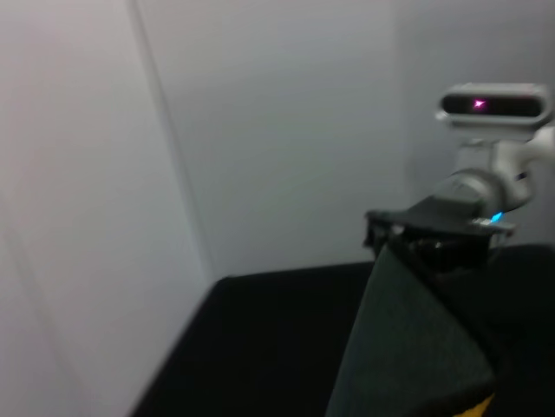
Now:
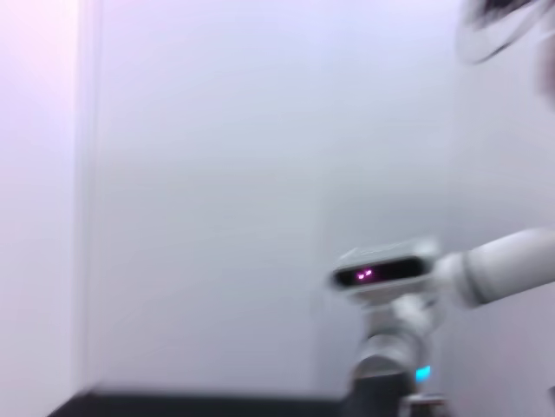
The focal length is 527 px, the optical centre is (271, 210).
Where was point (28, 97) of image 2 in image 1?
[100, 69]
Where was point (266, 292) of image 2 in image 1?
[363, 188]
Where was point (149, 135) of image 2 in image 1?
[216, 63]
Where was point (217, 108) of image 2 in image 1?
[275, 18]
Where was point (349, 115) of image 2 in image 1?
out of view
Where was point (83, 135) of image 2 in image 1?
[156, 80]
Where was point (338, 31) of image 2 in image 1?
out of view
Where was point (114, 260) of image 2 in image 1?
[217, 187]
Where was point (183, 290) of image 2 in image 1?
[286, 201]
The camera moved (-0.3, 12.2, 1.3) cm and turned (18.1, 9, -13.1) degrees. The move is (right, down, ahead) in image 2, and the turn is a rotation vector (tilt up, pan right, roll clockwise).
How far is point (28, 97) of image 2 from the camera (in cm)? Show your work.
Same point in image 1: (100, 69)
Lens distortion: small
Corrected for the turn = (100, 69) rotated by (-18.1, -9, 13.1) degrees = (32, 189)
Shift in y = 189 - 97 = 92 px
Pixels from centre = 189 - 210 = -21 px
Depth = (focal length * move down - pixels from centre * move ahead) / shift = (527 * 12.2 - (-21) * 1.3) / 92 = (6429.4 - (-27.3)) / 92 = 6456.7 / 92 = 70.2 cm
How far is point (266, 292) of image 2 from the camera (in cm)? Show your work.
Same point in image 1: (363, 188)
Lens distortion: small
Corrected for the turn = (363, 188) rotated by (-18.1, -9, 13.1) degrees = (265, 369)
Shift in y = 369 - 292 = 77 px
Pixels from centre = 369 - 210 = 159 px
Depth = (focal length * move down - pixels from centre * move ahead) / shift = (527 * 12.2 - 159 * 1.3) / 77 = (6429.4 - 206.7) / 77 = 6222.7 / 77 = 80.8 cm
